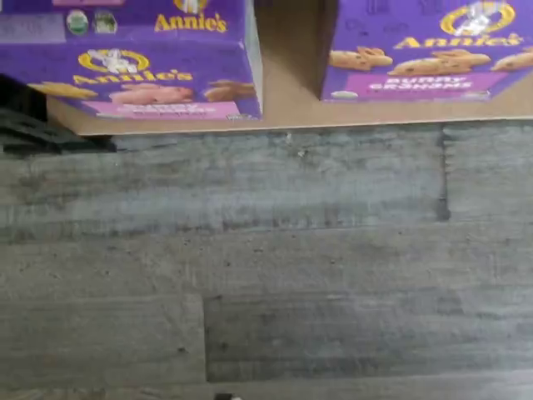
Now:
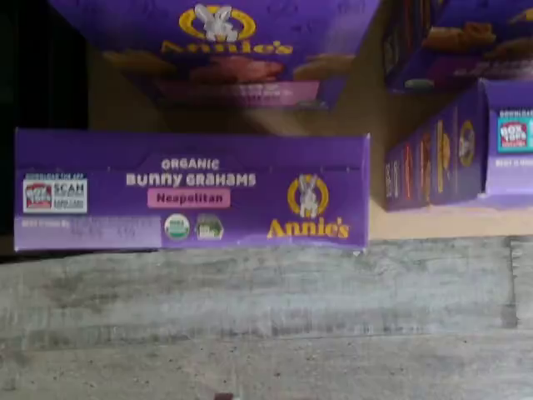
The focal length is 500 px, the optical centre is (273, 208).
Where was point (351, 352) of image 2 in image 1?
[295, 244]
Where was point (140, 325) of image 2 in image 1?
[100, 221]
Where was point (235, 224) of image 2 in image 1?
[128, 24]
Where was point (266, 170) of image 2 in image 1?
out of view
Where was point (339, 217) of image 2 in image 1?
[218, 18]
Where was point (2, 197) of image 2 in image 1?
out of view
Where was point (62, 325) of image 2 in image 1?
[27, 221]
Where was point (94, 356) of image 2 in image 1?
[57, 249]
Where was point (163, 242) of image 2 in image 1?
[67, 41]
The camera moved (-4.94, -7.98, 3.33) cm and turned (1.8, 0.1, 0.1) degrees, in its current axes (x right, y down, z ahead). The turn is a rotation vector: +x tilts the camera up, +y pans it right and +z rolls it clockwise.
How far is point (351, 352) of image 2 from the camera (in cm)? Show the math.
Match in image 1: (295, 244)
Lens distortion: small
With the camera's turn undone = (295, 244) rotated by (-1.8, -0.1, -0.1) degrees = (294, 260)
Disparity in y = 260 - 352 = -92 px
Pixels from centre = 260 - 208 = 52 px
Depth = (focal length × move down - pixels from centre × move ahead) / disparity = (500 × (-7.98) - 52 × 3.33) / (-92) = (-3990 - 173.16) / (-92) = -4163.16 / (-92) = 45.3 cm
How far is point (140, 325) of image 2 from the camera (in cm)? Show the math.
Match in image 1: (100, 221)
Lens distortion: small
With the camera's turn undone = (100, 221) rotated by (-1.8, -0.1, -0.1) degrees = (99, 237)
Disparity in y = 237 - 325 = -88 px
Pixels from centre = 237 - 208 = 29 px
Depth = (focal length × move down - pixels from centre × move ahead) / disparity = (500 × (-7.98) - 29 × 3.33) / (-88) = (-3990 - 96.57) / (-88) = -4086.57 / (-88) = 46.4 cm
